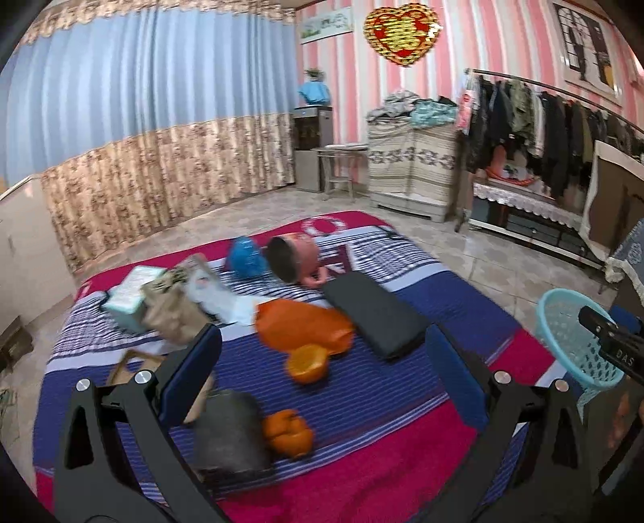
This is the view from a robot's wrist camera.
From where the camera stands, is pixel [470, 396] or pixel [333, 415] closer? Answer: Pixel [470, 396]
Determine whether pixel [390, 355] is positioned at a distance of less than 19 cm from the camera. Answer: No
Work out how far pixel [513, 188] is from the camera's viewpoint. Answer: 156.0 cm
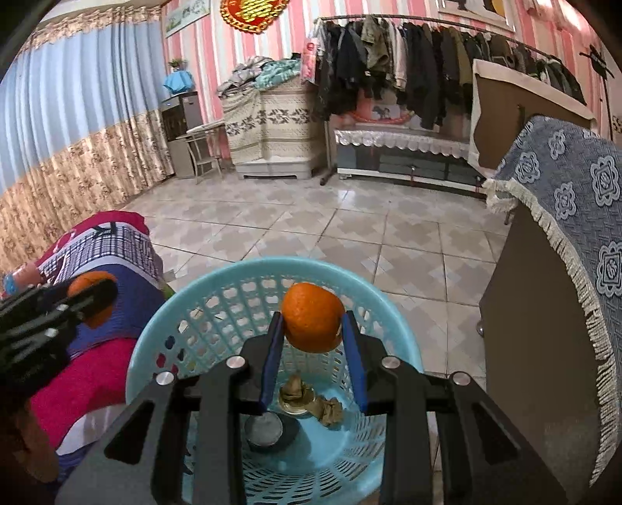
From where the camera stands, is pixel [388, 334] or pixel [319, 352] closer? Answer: Pixel [319, 352]
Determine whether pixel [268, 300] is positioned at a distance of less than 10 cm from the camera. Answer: No
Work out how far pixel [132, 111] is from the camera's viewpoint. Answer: 173.0 cm
